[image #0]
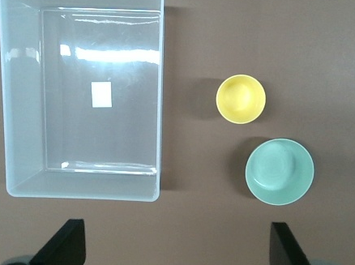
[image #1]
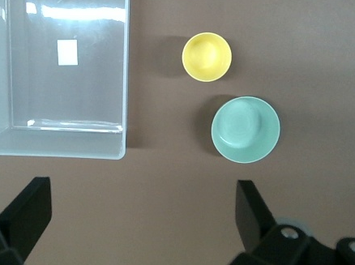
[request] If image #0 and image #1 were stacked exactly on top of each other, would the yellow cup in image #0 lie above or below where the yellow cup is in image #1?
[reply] Below
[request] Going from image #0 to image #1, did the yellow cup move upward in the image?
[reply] Yes
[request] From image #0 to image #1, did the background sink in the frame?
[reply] No
